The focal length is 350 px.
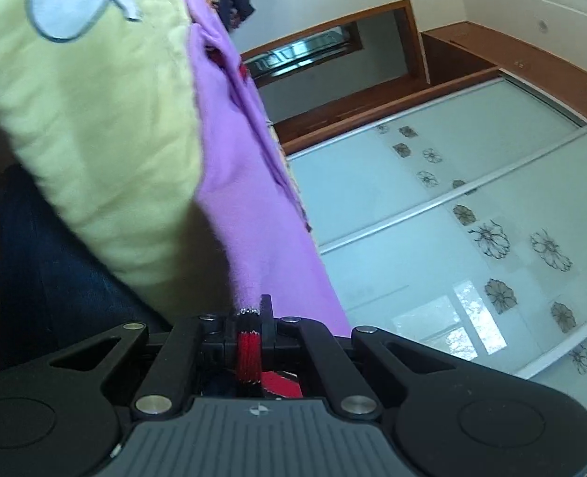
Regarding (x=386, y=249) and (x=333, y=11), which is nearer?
(x=386, y=249)

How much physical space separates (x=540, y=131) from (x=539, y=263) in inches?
32.12

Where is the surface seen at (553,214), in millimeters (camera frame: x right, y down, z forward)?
(996, -76, 1059)

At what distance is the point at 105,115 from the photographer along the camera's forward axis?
0.452ft

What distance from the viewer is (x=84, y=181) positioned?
0.471 ft

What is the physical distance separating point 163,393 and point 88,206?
0.406 ft

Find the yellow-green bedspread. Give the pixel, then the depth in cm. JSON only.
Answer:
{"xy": [84, 133], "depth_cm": 13.5}

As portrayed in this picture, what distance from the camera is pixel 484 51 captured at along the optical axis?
2032mm

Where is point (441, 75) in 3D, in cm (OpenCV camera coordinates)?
(135.2, -141.6, 267.7)

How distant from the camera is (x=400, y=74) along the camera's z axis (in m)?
3.223

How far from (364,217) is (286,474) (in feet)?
4.642

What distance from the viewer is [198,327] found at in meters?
0.099

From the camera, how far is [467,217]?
1220mm

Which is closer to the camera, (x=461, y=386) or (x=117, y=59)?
(x=461, y=386)

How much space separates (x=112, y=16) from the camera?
12.4 cm

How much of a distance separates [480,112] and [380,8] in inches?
59.08

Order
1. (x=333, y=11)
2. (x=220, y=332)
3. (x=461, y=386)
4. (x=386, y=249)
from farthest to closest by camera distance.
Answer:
(x=333, y=11) → (x=386, y=249) → (x=220, y=332) → (x=461, y=386)

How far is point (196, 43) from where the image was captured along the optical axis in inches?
9.98
